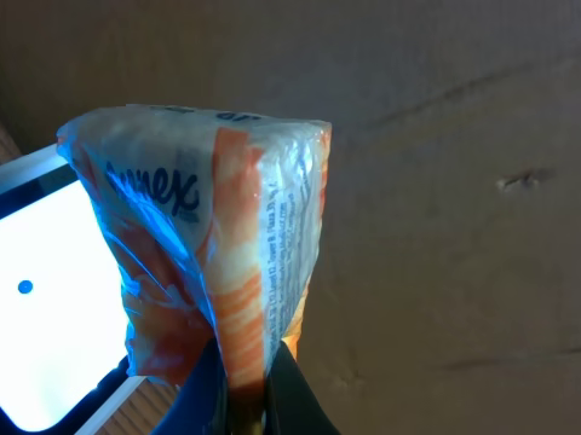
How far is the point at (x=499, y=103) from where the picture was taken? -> 0.165 meters
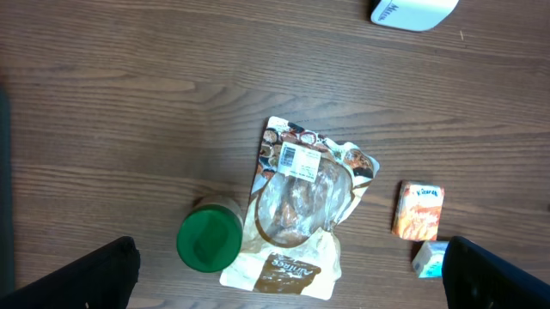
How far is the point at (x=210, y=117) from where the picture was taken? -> 0.358 meters
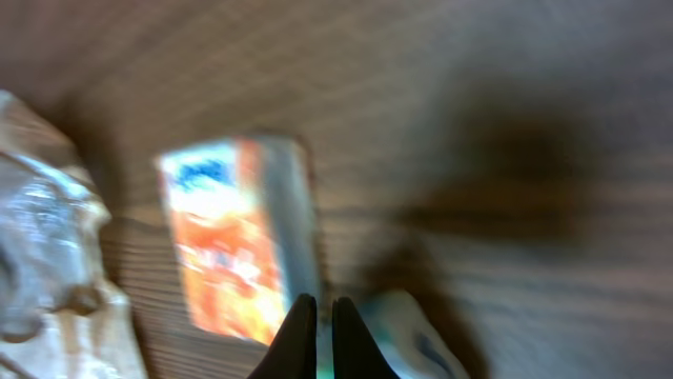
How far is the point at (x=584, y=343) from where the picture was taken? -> 0.102 meters
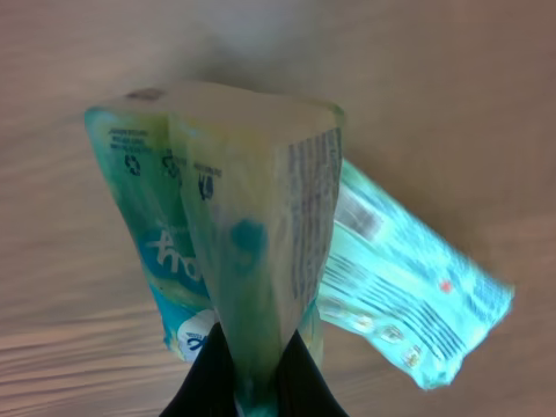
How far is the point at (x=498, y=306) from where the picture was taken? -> 0.201 meters
